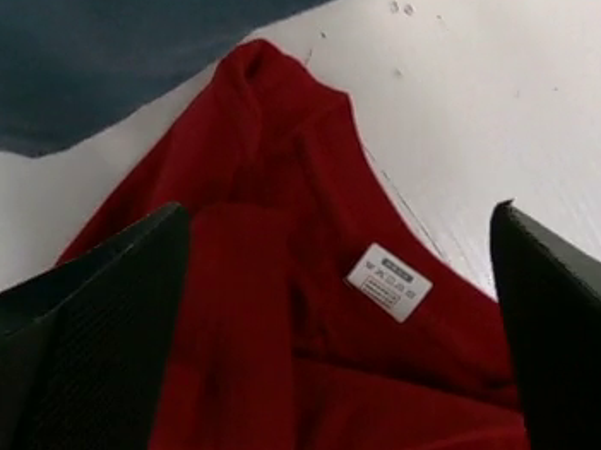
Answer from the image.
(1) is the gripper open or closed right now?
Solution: the gripper is open.
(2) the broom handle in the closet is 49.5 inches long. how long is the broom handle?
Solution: 49.5 inches
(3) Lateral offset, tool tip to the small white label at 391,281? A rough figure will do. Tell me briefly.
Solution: Approximately 2 cm right.
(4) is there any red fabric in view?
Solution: yes, there is
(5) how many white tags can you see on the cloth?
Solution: there is one white tag on the cloth.
